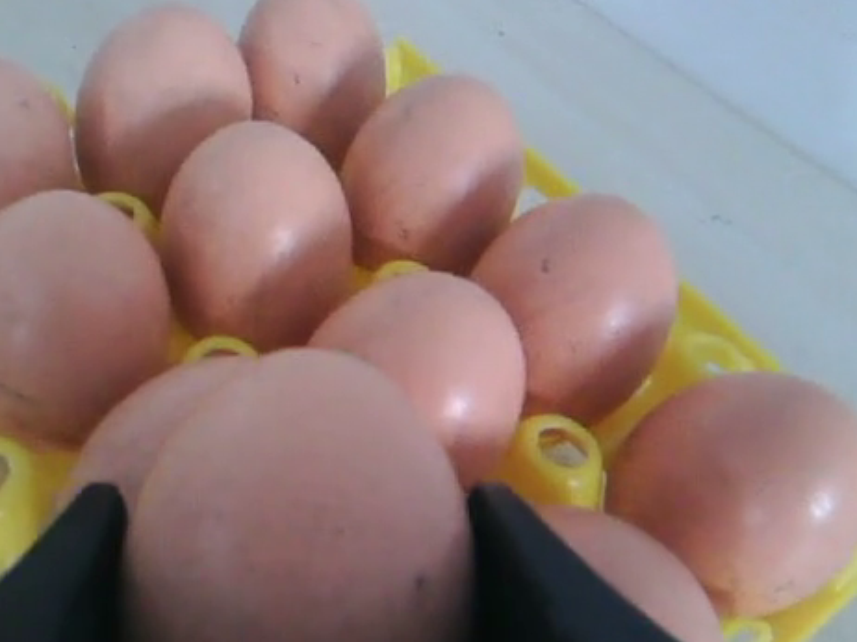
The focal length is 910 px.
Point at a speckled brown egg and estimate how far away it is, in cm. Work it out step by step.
Location: (583, 269)
Opposite edges: (547, 202), (625, 398)
Size in pixels = √((625 − 547)² + (398 − 202)²) = 211 px
Physical size ≈ 4.4 cm
Depth = focal length × physical size / size in pixels = 910 × 4.4 / 211 = 19.0 cm
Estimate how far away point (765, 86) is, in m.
0.357
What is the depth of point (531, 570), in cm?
9.5
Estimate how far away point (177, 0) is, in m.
0.357
